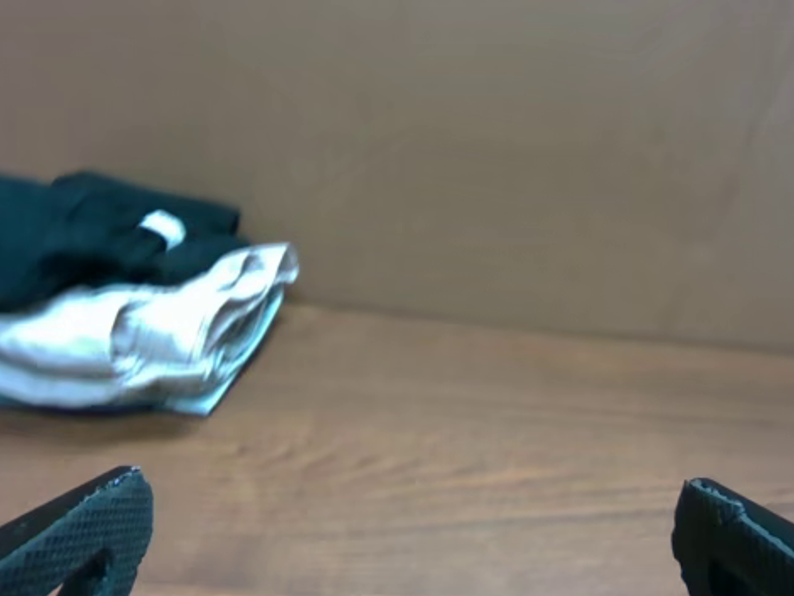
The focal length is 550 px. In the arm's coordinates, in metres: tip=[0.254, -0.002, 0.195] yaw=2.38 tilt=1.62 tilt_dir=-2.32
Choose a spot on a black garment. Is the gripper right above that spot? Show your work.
Black garment: at (34, 237)
Going straight down, the gripper lands: below the picture
Gap right in the picture ~ -0.255 m
Gap up in the picture ~ 0.285 m
Picture right, in the arm's axes = (cos(yaw), sin(yaw)) = (cos(2.38), sin(2.38)) = (-0.724, 0.690)
Picture up, in the arm's axes = (-sin(yaw), cos(yaw)) = (-0.690, -0.724)
Move = gap right * picture right + gap up * picture up = -0.255 * (-0.724, 0.690) + 0.285 * (-0.690, -0.724) = (-0.012, -0.382) m
Target = tip + move = (0.254, -0.002) + (-0.012, -0.382) = (0.242, -0.384) m
Length of the move = sqrt((-0.012)**2 + (-0.382)**2) = 0.382 m
Lined up (within 0.02 m)? 0.382 >= 0.02, so no
